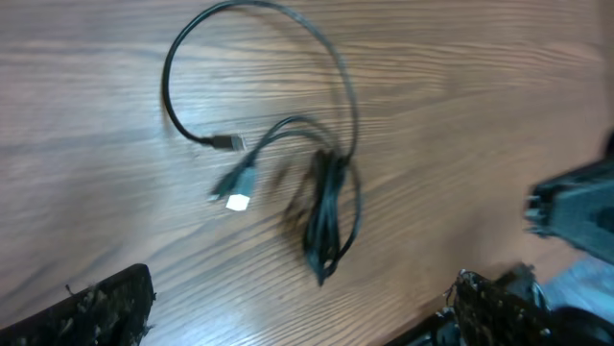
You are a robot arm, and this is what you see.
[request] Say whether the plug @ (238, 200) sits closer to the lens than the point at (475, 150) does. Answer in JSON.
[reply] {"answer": true}
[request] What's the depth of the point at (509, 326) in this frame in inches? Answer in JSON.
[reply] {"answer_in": 2.8}
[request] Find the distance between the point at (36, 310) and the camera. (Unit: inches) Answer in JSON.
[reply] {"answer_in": 9.0}
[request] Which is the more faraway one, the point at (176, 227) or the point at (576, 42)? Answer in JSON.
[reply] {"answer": "point at (576, 42)"}
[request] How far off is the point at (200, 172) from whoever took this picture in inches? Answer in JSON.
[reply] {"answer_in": 11.2}
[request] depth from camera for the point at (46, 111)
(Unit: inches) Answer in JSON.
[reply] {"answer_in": 9.1}
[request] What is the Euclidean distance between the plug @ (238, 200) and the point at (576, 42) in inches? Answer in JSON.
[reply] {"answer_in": 29.8}
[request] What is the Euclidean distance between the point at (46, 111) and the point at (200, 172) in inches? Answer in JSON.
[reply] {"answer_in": 4.7}
